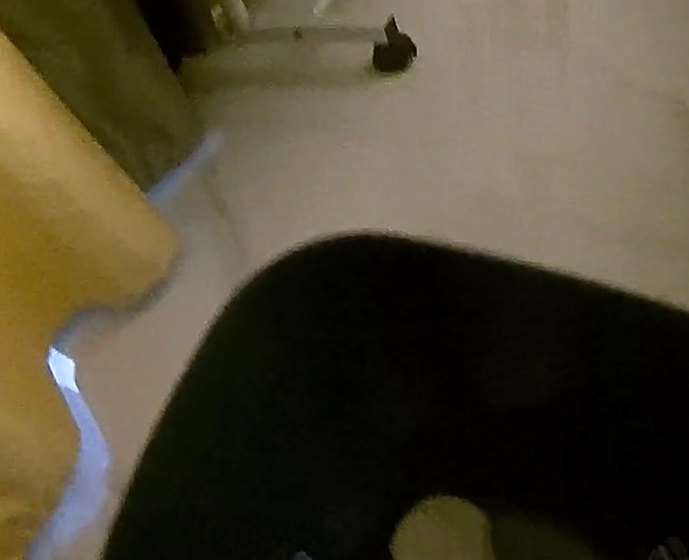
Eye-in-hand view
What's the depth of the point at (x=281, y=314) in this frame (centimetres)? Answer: Estimated at 21.2 cm.
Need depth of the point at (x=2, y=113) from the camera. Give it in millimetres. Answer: 393 mm from the camera.
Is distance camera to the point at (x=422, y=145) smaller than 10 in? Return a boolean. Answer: False
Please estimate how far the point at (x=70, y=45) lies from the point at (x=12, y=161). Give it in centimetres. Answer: Looks like 13.8 cm.
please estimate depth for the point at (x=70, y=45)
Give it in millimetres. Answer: About 486 mm from the camera.
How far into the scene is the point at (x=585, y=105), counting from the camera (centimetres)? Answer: Approximately 56.0 cm.
